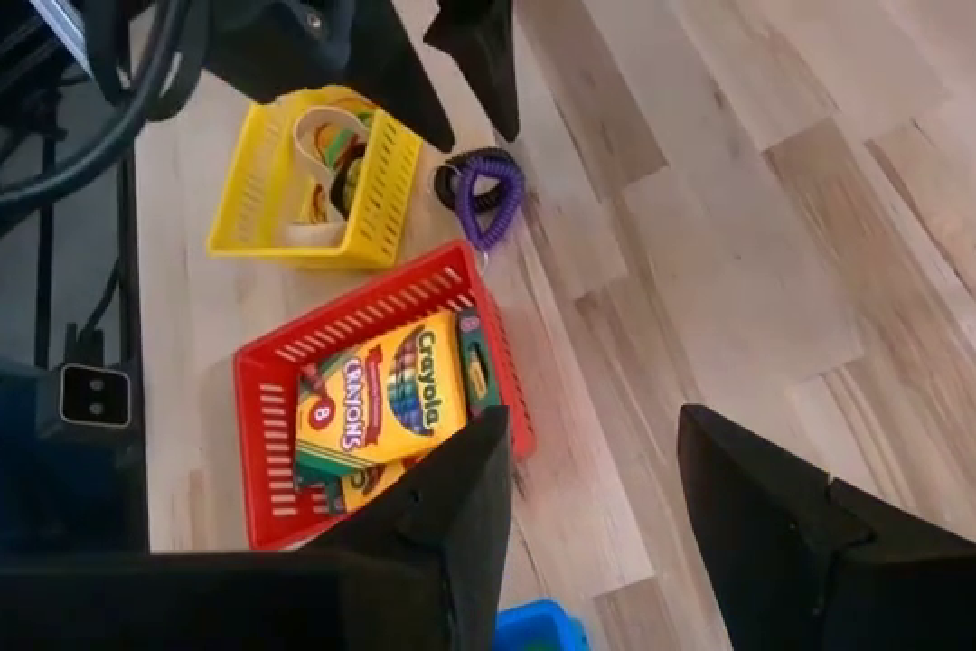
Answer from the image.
In this wrist-cam shot, is the crayon box at pixel (x=380, y=415) on the left or the right side of the fingers? Tell me briefly. left
how far ahead of the gripper tips is the crayon box at pixel (x=380, y=415) along its axis
Tell me briefly. Approx. 17 centimeters.
